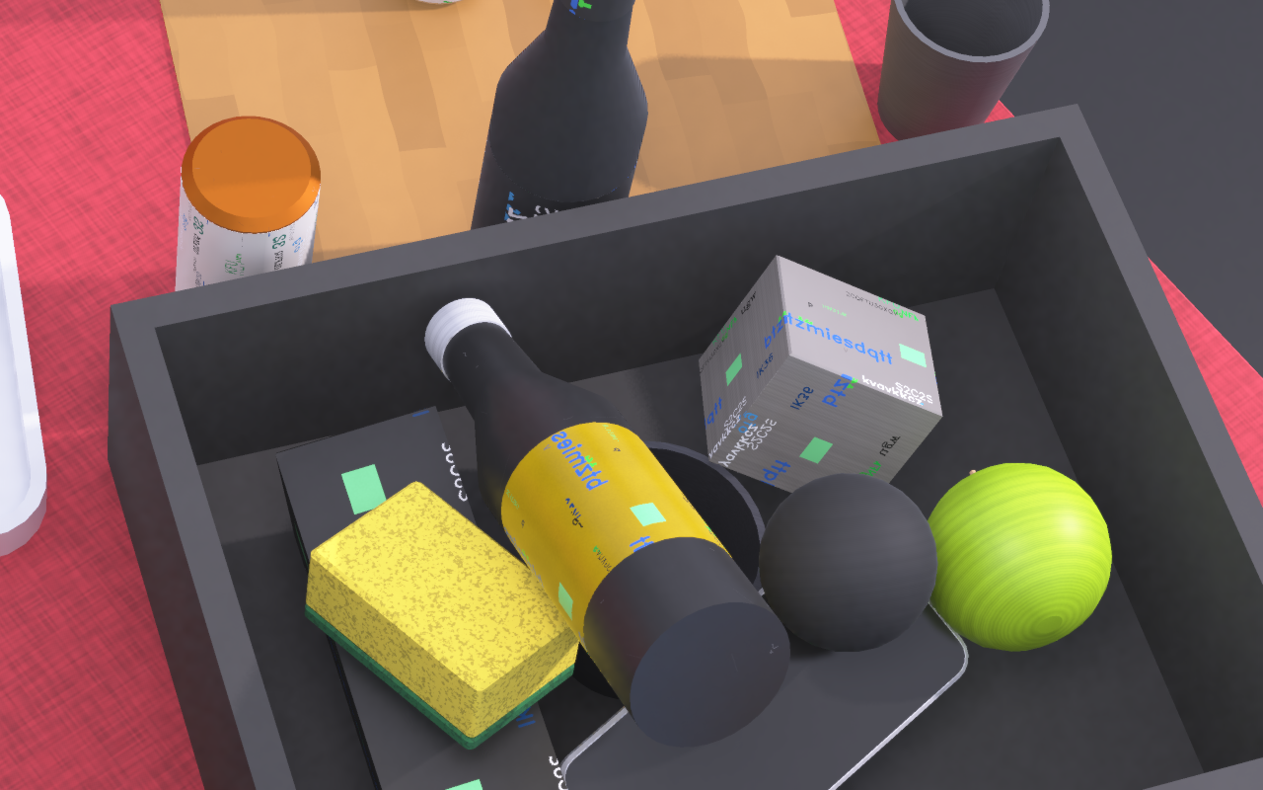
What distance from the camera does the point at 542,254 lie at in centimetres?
136.2

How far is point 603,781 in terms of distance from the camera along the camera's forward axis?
4.324 feet

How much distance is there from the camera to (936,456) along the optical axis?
147.1 cm

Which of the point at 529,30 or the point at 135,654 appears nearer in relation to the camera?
the point at 135,654

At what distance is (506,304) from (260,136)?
0.394 ft

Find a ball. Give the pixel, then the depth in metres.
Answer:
(848, 562), 1.282 metres

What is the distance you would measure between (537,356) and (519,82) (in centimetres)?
13.7

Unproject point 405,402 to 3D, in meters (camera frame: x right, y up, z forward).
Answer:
(-0.092, -0.003, 1.432)

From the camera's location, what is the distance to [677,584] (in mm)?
1187

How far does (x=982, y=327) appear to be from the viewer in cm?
150.6

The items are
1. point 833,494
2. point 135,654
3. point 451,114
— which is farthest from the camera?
point 451,114

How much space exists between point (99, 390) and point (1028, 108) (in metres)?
1.341

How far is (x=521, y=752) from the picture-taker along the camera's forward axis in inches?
50.70

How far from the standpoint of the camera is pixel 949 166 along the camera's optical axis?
1.408m

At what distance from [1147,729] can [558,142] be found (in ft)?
1.112

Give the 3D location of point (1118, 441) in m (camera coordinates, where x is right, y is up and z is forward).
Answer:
(0.197, -0.019, 1.425)

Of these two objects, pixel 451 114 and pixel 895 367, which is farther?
pixel 451 114

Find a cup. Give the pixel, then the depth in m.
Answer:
[944,77], 1.489 m

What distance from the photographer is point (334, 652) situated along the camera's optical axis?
4.451 feet
